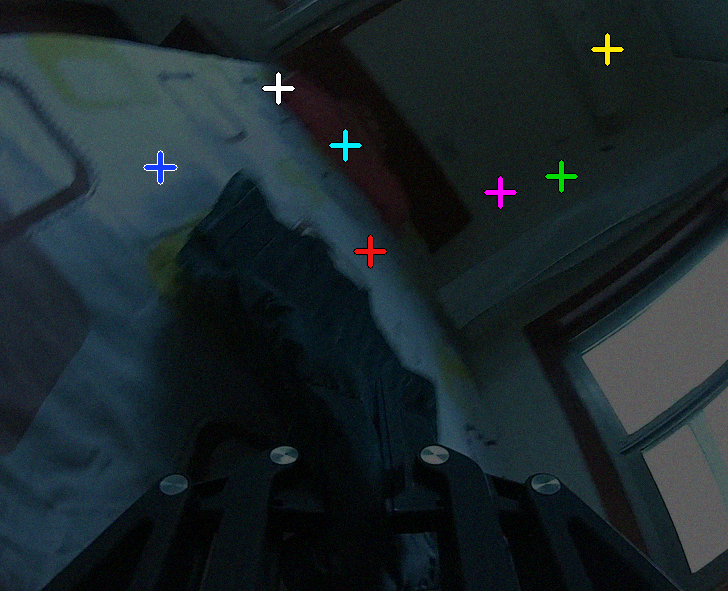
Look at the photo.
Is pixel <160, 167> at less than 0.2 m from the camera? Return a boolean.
False

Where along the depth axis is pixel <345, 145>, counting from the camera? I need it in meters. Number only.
1.47

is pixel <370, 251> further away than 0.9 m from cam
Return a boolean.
True

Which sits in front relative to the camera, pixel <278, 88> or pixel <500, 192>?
pixel <278, 88>

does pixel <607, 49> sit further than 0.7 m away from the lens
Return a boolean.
True

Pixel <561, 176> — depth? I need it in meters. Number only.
1.89

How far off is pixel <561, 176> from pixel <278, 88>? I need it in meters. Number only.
1.70

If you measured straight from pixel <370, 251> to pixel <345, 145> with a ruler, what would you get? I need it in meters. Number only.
0.62

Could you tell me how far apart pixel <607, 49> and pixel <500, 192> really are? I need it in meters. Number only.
1.29

